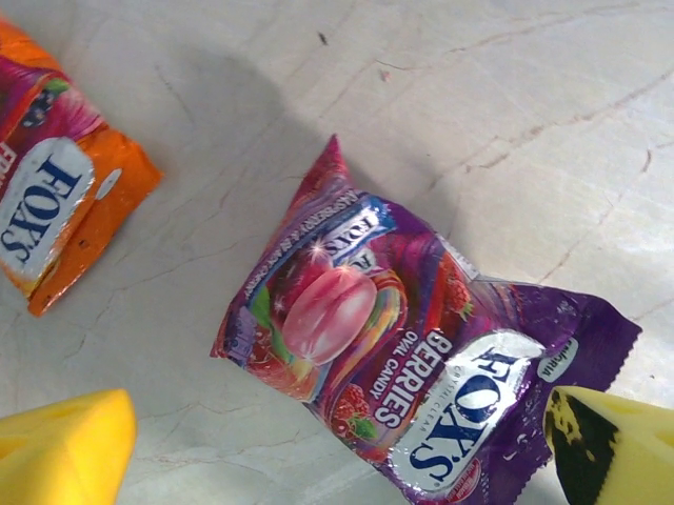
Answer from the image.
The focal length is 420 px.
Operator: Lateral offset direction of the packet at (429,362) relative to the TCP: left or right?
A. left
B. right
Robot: B
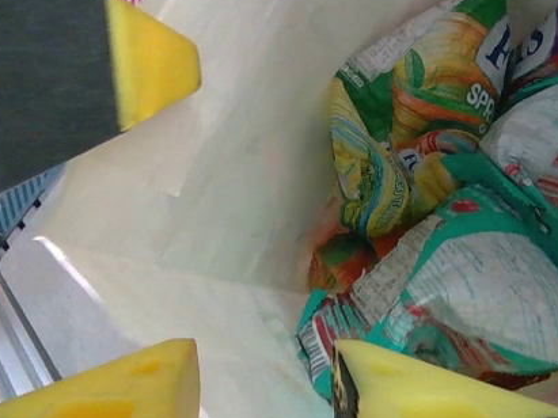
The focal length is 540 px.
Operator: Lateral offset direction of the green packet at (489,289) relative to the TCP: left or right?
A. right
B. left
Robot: A
